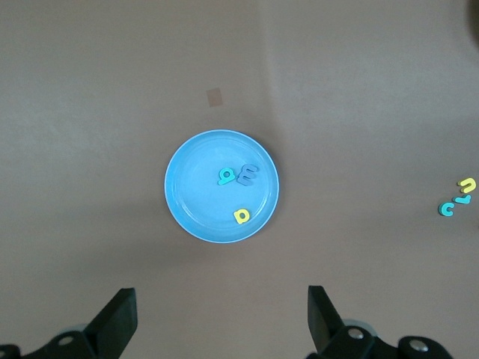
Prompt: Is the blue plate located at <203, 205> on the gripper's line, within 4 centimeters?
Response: no

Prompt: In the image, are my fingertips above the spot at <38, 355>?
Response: Yes.

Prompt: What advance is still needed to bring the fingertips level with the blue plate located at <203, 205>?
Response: Approximately 361 millimeters.

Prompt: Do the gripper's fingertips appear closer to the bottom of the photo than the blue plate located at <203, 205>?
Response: Yes.

